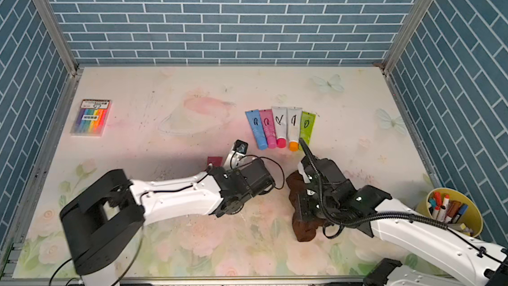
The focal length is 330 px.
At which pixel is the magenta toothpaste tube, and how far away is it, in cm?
(267, 115), 108.7 cm
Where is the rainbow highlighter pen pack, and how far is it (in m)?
(91, 119), 1.063 m
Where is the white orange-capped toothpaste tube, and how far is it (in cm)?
(294, 114), 107.4 cm
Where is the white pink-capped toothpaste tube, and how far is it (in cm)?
(279, 113), 108.3 cm
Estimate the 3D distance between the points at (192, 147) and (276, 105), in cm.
31.8
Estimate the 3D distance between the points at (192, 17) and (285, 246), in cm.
74.0
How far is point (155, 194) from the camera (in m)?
0.50
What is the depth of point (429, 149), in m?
1.05
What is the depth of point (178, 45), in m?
1.20
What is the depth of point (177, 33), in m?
1.15
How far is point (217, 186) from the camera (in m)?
0.60
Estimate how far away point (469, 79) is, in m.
0.87
